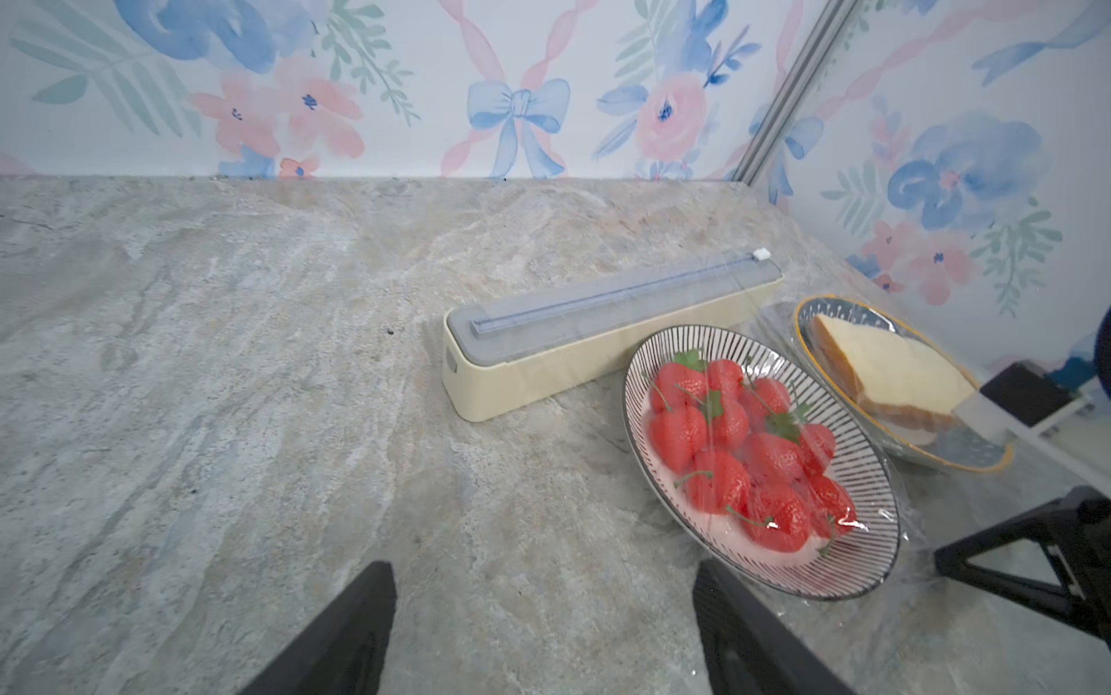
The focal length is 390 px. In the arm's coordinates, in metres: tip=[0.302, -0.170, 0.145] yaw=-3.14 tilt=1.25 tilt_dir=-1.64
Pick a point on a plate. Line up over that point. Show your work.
Plate: pixel (842, 573)
Going straight down, the gripper lands at: (486, 667)
Offset right in the picture ≈ 0.206 m
Offset up in the picture ≈ 0.045 m
Picture right, in the arm's axes = (cos(yaw), sin(yaw)) = (cos(-3.14), sin(-3.14)) = (-1.000, -0.002)
Picture up, in the arm's axes = (-sin(yaw), cos(yaw)) = (0.002, -1.000)
Move = offset right * picture right + offset up * picture up = 0.206 * (-1.000, -0.002) + 0.045 * (0.002, -1.000) = (-0.206, -0.045) m
Goal = tip + move = (0.302, -0.170) + (-0.206, -0.045) = (0.096, -0.215) m
Distance to move = sqrt((-0.206)^2 + (-0.045)^2) = 0.211 m
Lined up before moving (within 0.02 m)? 0.211 >= 0.02, so no
